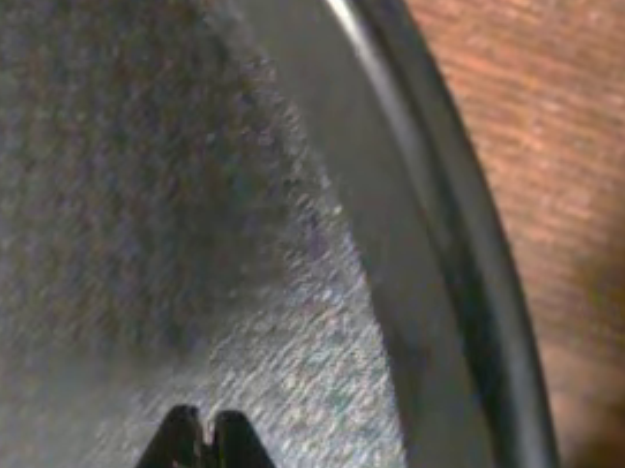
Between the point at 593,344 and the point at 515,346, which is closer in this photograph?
the point at 515,346

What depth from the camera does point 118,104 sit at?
0.356 feet

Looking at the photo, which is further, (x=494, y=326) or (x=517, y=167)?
(x=517, y=167)

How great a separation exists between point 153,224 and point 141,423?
0.101ft

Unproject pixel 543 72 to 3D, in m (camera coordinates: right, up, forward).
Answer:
(0.035, 0.025, 0.120)

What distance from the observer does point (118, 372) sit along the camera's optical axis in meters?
0.114

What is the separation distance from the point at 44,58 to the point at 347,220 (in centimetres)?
5.1

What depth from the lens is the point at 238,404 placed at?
0.382 ft

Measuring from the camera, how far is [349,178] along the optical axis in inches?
4.34

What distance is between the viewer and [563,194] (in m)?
0.123

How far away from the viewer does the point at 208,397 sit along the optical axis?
11.6cm

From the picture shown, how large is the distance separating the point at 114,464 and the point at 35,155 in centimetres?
4.9

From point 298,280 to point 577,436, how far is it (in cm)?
5.1

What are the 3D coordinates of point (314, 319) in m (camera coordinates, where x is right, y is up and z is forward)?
(0.000, -0.013, 0.116)

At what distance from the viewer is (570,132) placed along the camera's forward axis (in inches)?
4.79

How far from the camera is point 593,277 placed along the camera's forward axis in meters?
0.125

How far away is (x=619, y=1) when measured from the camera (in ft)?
0.395

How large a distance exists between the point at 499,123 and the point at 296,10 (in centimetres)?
3.9

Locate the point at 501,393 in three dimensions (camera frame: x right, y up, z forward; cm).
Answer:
(2.4, -2.0, 10.3)
